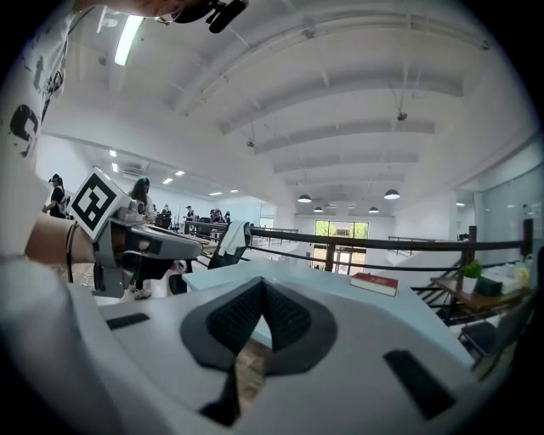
Question: How far from the camera would you say the book near (375, 284) is? Roughly is fine.
Answer: about 2 feet

Question: Which of the two, the spot at (376, 185) or the spot at (362, 121), is further from the camera?
Answer: the spot at (376, 185)

Question: Need to know the nearer one: the spot at (348, 289) or the spot at (325, 221).
Answer: the spot at (348, 289)

